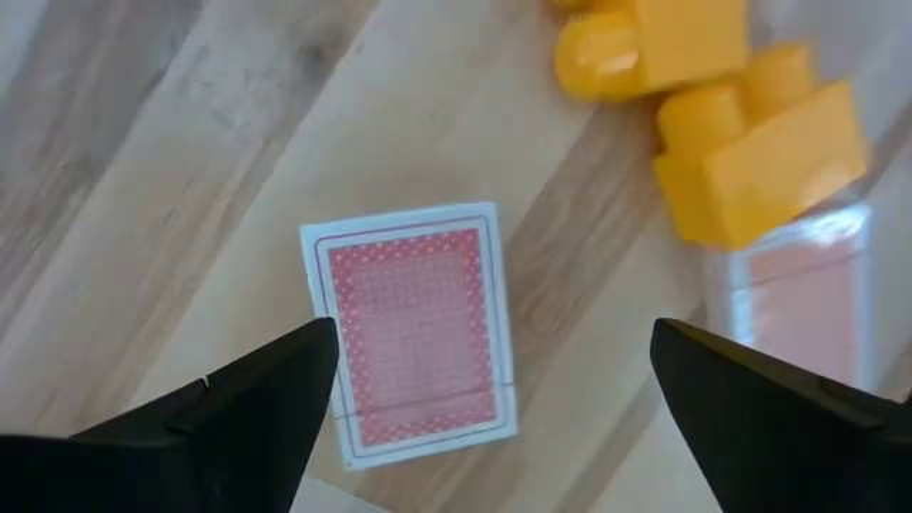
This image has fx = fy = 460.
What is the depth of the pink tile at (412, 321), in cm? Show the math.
Real size ≈ 9.0 cm
Endpoints: (396, 213), (432, 454)
Apparent size = √((432 − 396)² + (454 − 213)²) = 244 px
Distance from the camera = focal length × real size ÷ apparent size = 460 × 9.0 ÷ 244 = 17.0 cm
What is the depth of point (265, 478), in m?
0.074
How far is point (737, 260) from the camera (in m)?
0.184
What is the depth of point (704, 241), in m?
0.178
